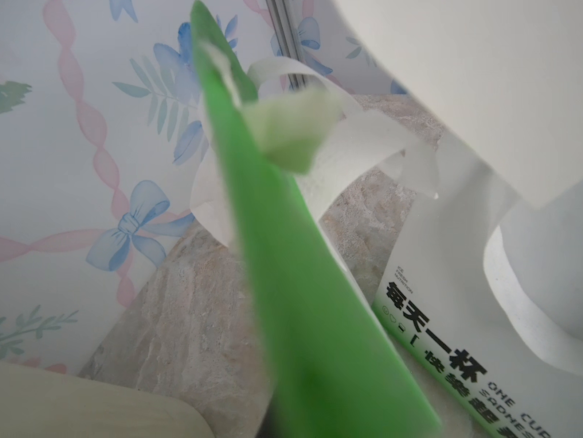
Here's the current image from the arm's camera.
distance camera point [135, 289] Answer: About 0.428 m.
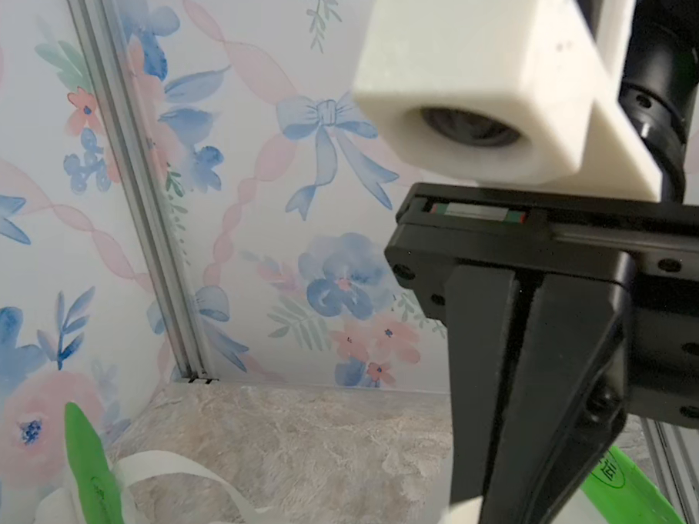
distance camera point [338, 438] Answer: About 0.688 m.
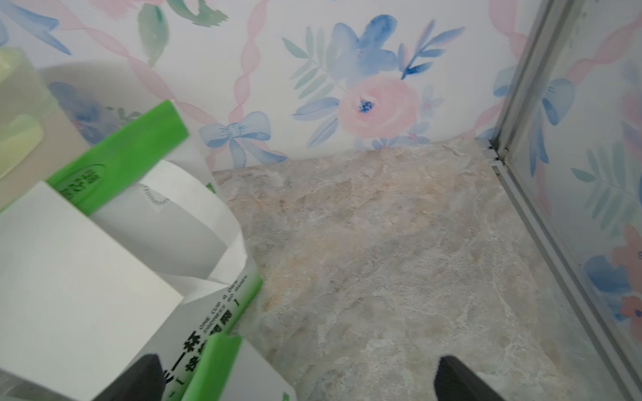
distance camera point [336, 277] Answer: About 0.421 m.
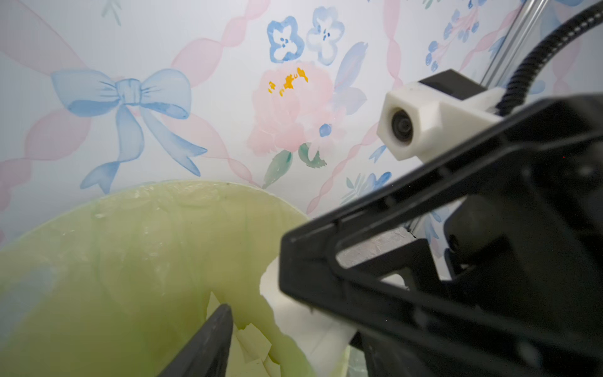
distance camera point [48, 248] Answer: About 0.173 m.
